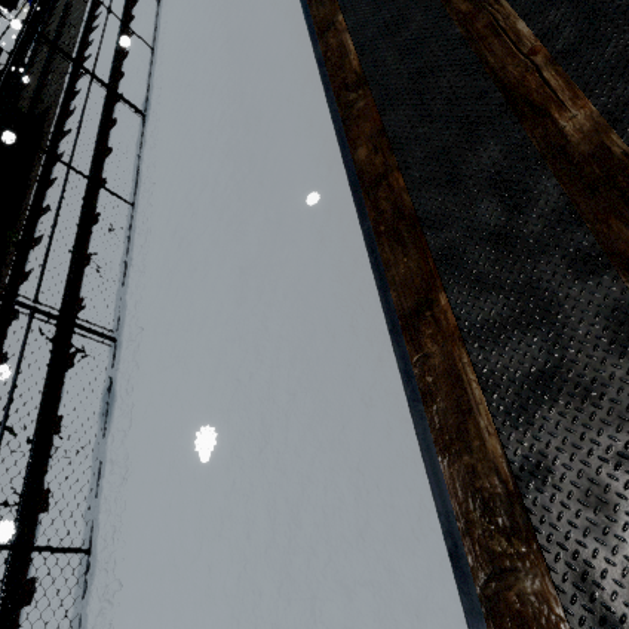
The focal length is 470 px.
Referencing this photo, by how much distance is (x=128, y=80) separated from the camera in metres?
8.19

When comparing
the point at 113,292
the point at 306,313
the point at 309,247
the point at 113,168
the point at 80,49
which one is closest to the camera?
the point at 306,313

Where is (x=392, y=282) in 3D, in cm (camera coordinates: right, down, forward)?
(28, -13, 186)

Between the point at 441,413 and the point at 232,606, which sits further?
the point at 232,606

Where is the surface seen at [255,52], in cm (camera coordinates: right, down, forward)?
(-86, -382, 647)

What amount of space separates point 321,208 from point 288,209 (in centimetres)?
46

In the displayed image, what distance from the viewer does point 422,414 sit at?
1.64m

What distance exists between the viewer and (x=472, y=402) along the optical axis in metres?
1.55

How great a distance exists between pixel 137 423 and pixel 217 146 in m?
3.52

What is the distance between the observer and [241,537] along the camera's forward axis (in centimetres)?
350

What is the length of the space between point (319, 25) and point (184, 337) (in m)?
3.03

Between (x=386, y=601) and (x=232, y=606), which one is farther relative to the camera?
(x=232, y=606)

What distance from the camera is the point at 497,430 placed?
1498mm

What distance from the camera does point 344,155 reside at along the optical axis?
7.49 ft

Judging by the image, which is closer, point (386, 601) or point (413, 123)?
point (413, 123)

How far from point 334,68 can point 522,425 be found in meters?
2.06

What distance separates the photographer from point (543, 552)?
1349mm

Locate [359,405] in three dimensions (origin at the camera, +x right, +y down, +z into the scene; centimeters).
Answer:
(29, 63, 355)

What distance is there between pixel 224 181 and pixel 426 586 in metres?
4.36

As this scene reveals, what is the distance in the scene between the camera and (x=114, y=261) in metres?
5.85

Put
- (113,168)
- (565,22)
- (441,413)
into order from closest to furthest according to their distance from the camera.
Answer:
(441,413) < (565,22) < (113,168)

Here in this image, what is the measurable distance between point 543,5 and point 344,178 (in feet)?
8.85

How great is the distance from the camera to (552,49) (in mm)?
1832
